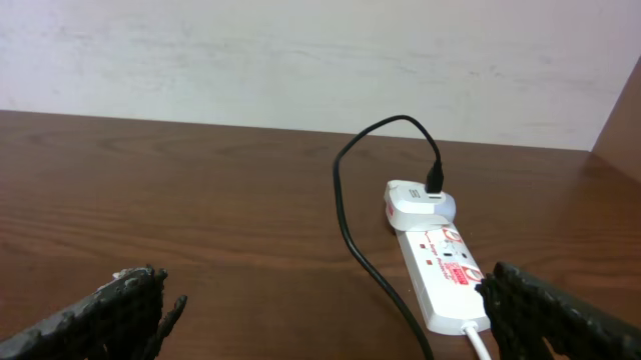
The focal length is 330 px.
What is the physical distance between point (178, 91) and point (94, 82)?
147 mm

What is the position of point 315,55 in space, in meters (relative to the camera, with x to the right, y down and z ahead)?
(-0.003, -0.210, 0.554)

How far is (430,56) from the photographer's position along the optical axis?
0.553m

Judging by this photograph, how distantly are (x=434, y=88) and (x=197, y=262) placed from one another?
19.12 inches

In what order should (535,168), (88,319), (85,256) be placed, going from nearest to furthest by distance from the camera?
(88,319) < (85,256) < (535,168)

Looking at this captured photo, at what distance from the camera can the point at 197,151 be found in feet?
1.689

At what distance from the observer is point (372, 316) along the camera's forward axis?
275 mm

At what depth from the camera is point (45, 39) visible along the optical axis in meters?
0.535

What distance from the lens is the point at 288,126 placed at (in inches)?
24.48

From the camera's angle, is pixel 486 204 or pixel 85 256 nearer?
pixel 85 256

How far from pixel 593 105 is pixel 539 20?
203 mm

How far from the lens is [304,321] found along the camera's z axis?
268 millimetres

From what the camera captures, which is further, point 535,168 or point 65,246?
point 535,168

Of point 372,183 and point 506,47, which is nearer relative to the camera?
point 372,183

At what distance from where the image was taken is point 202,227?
1.182 feet

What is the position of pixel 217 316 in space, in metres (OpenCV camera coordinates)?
(-0.082, 0.114, 0.267)

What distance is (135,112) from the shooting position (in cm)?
60.0

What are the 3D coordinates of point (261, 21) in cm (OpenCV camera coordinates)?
(-9.0, -25.6, 52.7)

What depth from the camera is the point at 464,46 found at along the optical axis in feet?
1.782

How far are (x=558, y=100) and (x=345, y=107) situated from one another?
15.30 inches

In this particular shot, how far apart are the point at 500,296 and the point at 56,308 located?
32.8 cm

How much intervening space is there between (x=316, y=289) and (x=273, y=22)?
43.0 cm

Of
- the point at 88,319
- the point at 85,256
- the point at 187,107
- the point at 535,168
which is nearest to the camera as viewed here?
the point at 88,319
